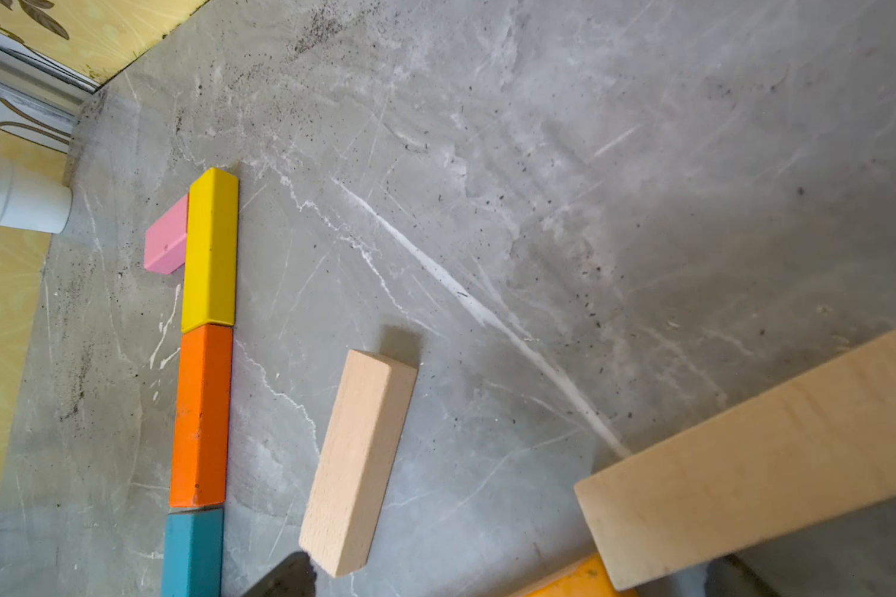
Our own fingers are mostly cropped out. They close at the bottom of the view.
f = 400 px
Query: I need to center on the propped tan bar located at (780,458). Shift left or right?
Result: Right!
